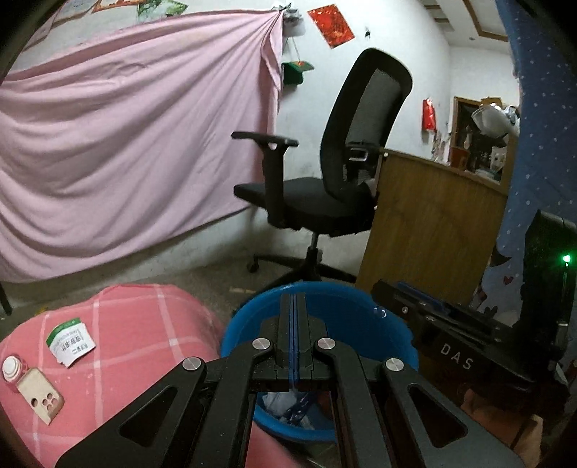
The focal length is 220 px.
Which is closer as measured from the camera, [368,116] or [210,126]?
[368,116]

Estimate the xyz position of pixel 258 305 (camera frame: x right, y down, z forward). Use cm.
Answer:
(-4.7, 9.4, 32.4)

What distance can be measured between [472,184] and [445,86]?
3123mm

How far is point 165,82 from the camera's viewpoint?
23.96 inches

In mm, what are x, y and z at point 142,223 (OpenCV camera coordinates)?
(-638, -87, 811)

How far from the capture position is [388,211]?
57.0 centimetres

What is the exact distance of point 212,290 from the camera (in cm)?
99.7

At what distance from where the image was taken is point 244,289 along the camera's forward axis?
1035 mm

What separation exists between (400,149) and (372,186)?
60.99 inches

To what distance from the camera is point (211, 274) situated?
1097 millimetres

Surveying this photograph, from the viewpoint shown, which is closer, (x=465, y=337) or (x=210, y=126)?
(x=465, y=337)

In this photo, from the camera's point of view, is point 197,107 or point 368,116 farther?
point 197,107

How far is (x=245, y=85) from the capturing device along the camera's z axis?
0.825 metres

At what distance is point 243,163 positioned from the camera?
3.323 feet

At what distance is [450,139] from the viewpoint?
2360 millimetres

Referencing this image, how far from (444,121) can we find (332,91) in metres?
2.277

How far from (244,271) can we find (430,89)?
9.077ft
